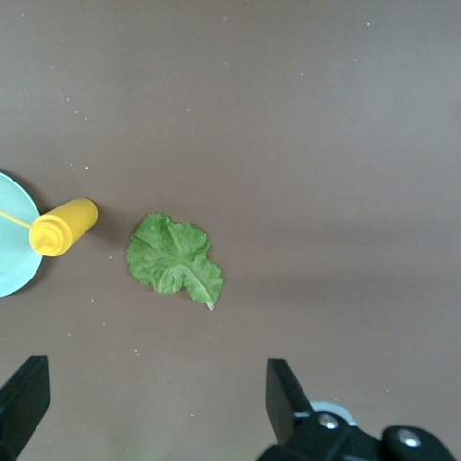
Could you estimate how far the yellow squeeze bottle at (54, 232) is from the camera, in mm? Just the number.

397

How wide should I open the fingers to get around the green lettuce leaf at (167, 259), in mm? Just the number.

143

